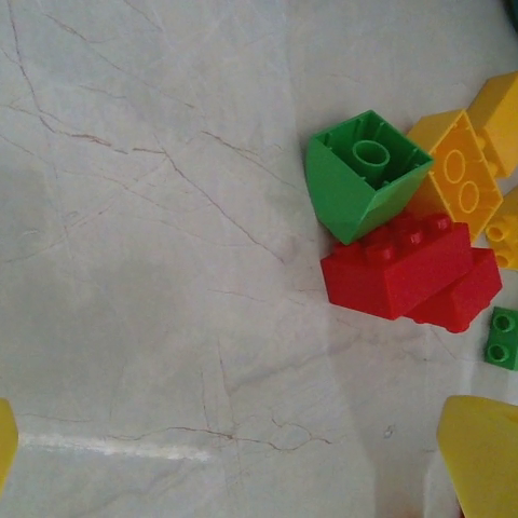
If a caption for this image read 'the green lego at <366, 169> is on the right, the yellow brick at <505, 116> is on the left', would the caption contain an error?
yes

Sweeping the green lego at <366, 169> farther from the yellow brick at <505, 116>: fingers go on which side of the green lego at <366, 169>, right or left, in the camera view?
right

Do you disagree or agree: the gripper isn't to the left of the yellow lego at <460, 188> in the wrist camera image.
disagree

